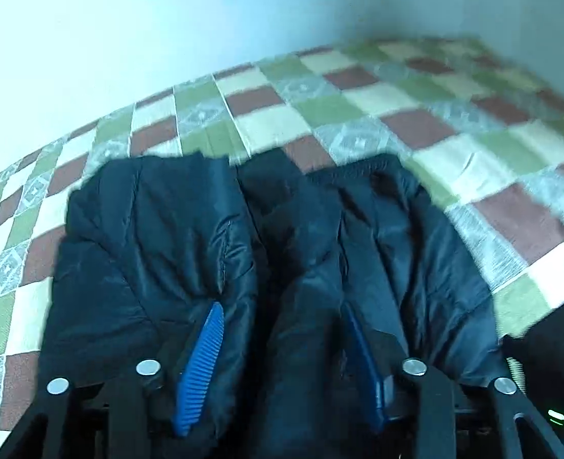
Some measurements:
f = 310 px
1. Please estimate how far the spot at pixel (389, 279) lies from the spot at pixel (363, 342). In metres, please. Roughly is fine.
0.13 m
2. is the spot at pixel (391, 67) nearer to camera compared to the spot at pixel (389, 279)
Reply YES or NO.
NO
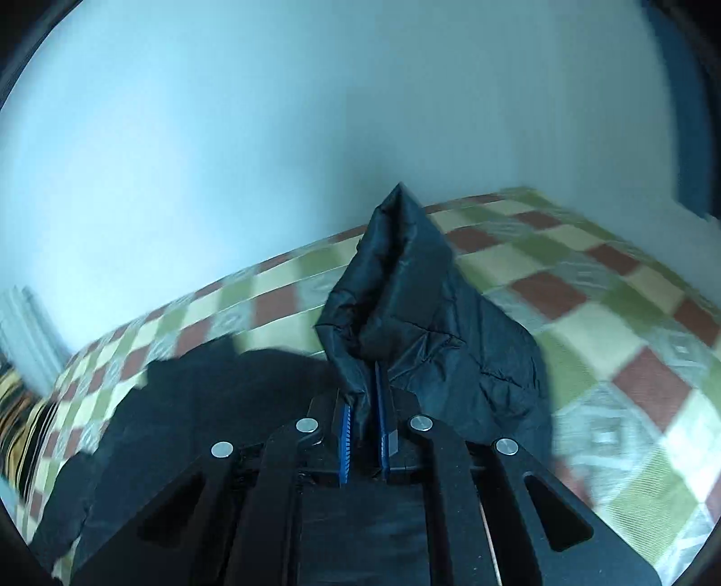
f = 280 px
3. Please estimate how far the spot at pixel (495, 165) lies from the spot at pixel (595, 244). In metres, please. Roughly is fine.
0.40 m
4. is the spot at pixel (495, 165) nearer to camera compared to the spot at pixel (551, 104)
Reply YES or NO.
NO
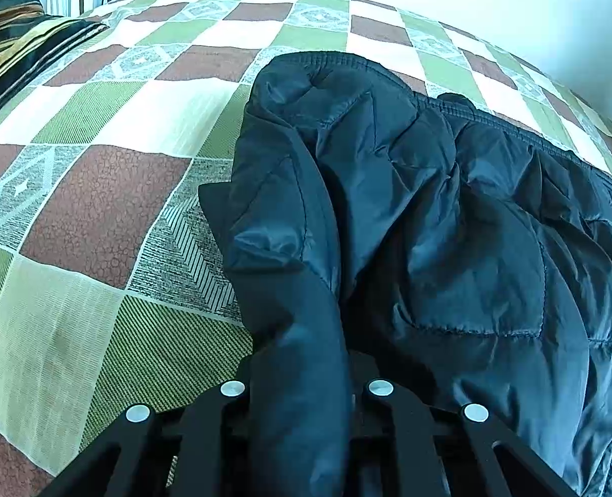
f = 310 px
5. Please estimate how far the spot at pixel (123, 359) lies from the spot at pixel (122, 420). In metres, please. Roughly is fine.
0.08 m
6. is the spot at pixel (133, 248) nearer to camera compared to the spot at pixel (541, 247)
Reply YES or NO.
NO
